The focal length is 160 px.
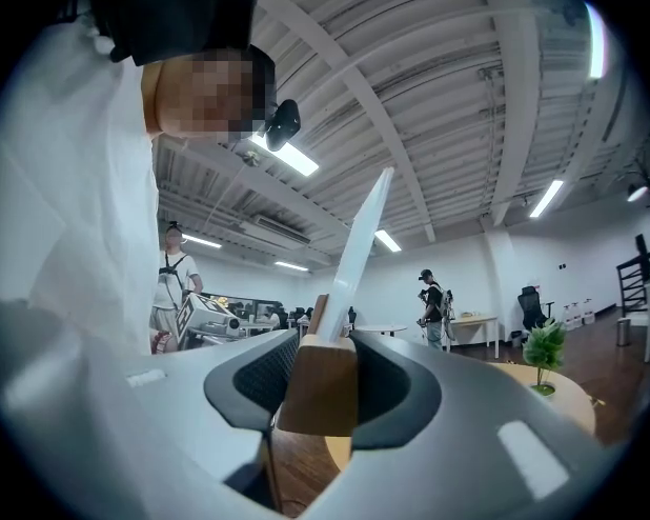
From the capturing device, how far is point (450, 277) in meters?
3.26

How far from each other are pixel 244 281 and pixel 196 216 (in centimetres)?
297.6

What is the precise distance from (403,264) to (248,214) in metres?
4.12

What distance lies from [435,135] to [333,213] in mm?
2238

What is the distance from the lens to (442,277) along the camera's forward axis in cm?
340.9

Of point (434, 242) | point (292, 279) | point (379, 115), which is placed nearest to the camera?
point (379, 115)

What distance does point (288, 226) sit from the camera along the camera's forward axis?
377.8 cm

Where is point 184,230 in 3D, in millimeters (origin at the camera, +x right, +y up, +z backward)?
(-4005, 820, -3623)

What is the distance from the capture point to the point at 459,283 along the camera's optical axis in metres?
3.10

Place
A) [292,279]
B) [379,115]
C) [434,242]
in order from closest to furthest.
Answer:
[379,115] → [434,242] → [292,279]

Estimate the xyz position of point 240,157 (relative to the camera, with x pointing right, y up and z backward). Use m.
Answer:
(-1.139, 1.362, -1.747)

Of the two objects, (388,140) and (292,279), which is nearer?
(388,140)

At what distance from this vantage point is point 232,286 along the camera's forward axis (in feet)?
15.98

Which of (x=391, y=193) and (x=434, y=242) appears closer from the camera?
(x=391, y=193)

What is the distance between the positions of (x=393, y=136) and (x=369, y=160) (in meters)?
0.63

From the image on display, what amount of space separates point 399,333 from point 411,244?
243.3 cm

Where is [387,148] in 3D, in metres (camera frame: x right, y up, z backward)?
(0.810, 1.435, -1.713)

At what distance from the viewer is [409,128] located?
139.2 centimetres

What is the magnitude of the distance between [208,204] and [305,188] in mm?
2024

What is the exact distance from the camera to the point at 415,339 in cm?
348.2

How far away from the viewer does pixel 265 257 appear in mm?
5372

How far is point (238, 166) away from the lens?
1.71 meters

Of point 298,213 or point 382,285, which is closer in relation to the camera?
point 298,213
